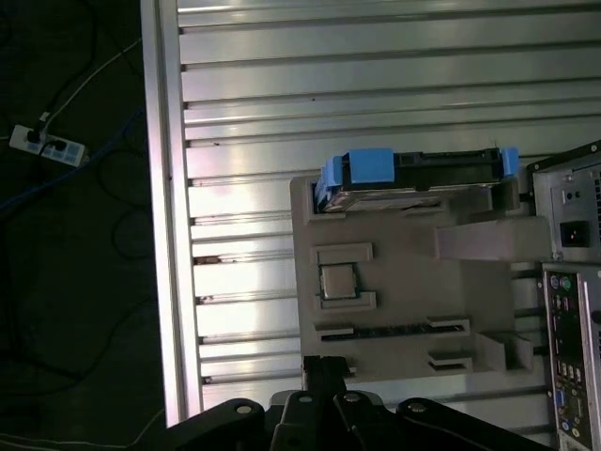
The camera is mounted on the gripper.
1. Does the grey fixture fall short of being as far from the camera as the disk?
No
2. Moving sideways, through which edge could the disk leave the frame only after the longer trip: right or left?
Left
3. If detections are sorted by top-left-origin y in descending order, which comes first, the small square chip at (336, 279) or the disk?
The small square chip
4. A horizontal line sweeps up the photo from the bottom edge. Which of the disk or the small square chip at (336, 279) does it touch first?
The small square chip
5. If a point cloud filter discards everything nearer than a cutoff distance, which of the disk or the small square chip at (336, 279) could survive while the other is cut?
The small square chip
